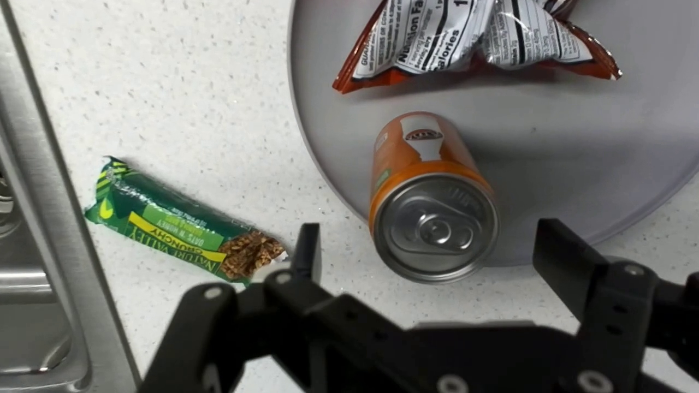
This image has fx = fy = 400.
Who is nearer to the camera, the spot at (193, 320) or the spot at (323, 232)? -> the spot at (193, 320)
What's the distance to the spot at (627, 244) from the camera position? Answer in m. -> 0.283 m
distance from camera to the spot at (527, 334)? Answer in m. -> 0.094 m
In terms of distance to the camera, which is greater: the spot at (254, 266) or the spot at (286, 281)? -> the spot at (254, 266)
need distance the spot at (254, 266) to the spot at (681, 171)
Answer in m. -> 0.286 m
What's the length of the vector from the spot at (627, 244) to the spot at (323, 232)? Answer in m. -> 0.215 m
